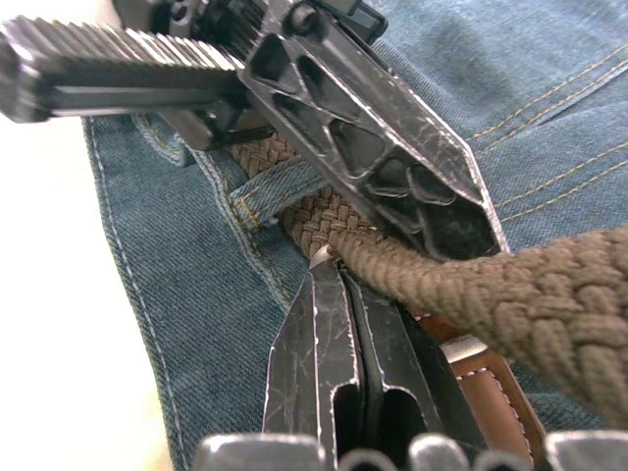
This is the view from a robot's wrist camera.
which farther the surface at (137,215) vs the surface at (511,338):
the surface at (137,215)
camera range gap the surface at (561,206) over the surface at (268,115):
3 centimeters
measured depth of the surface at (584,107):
14 centimeters
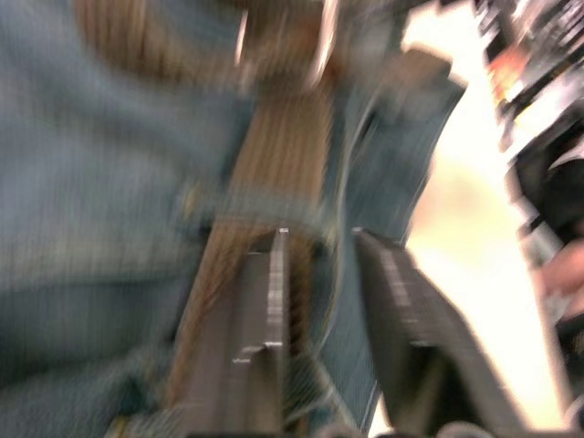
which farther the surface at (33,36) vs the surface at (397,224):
the surface at (397,224)
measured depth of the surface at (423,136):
20 centimeters
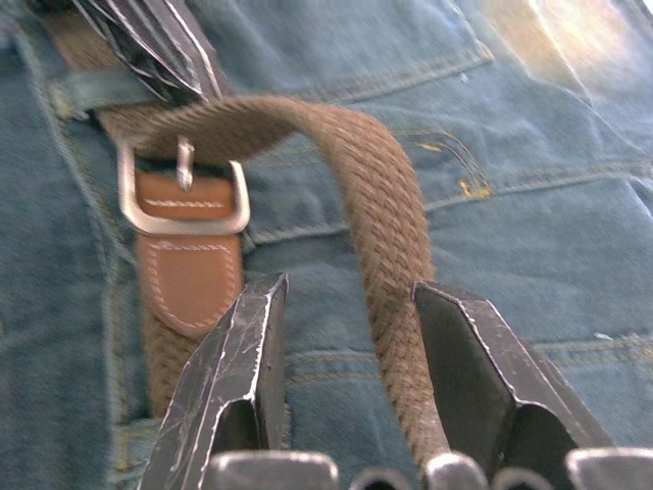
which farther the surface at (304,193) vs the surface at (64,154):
the surface at (304,193)
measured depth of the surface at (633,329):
21 centimeters
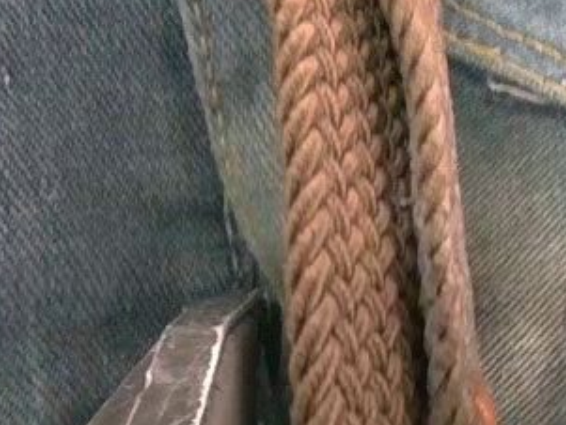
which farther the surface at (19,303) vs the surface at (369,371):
the surface at (19,303)
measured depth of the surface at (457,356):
8 centimeters
